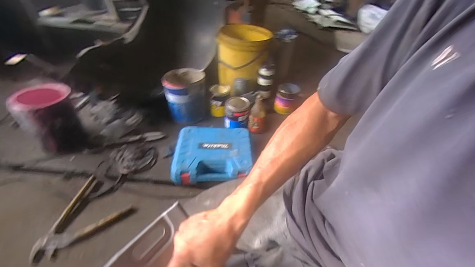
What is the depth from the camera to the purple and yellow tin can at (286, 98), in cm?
108.5
